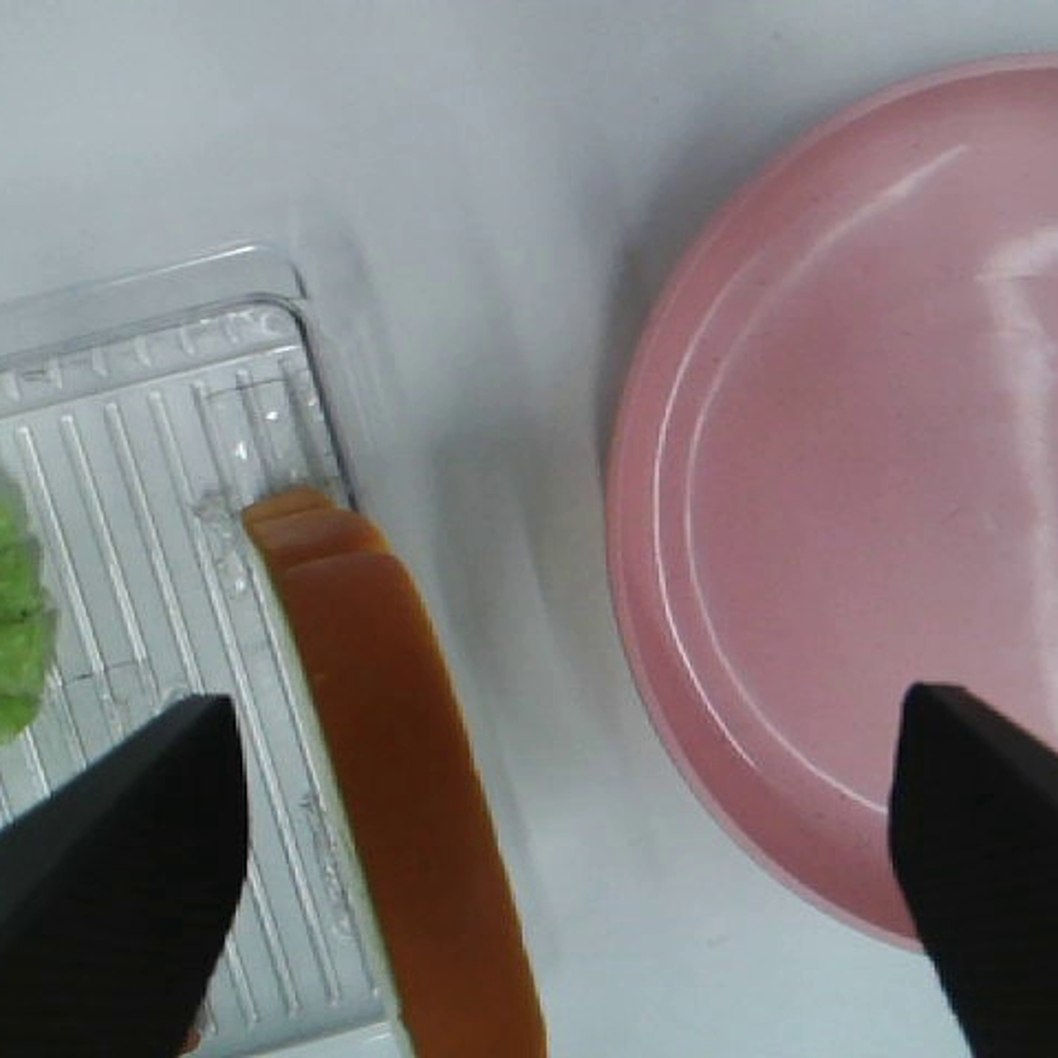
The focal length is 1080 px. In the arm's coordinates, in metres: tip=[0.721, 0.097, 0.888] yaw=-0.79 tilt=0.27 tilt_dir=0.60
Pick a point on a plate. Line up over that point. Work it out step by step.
Plate: pixel (946, 430)
Where the gripper would land: (523, 543)
Error right in the image ~ 0.105 m
Error up in the image ~ 0.031 m
Image right, in the arm's axes = (cos(yaw), sin(yaw)) = (cos(-0.79), sin(-0.79)) = (0.704, -0.710)
Image up, in the arm's axes = (-sin(yaw), cos(yaw)) = (0.710, 0.704)
Move = error right * image right + error up * image up = 0.105 * (0.704, -0.710) + 0.031 * (0.710, 0.704) = (0.096, -0.053) m
Goal = tip + move = (0.721, 0.097) + (0.096, -0.053) = (0.817, 0.044) m
Length of the move = sqrt(0.096**2 + (-0.053)**2) = 0.110 m
Lined up to begin with (within 0.02 m)? 0.110 >= 0.02, so no
